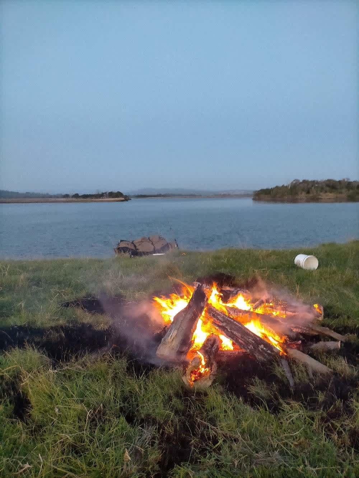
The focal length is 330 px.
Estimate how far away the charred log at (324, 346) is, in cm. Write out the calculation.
Edges: (307, 347), (340, 345)
Real span ~ 37.8 cm
Span in the image = sqrt((340 - 307)**2 + (347 - 345)**2) = 33 px
Distance = focal length * real span / span in the image = 330 * 37.8 / 33 = 378.0 cm
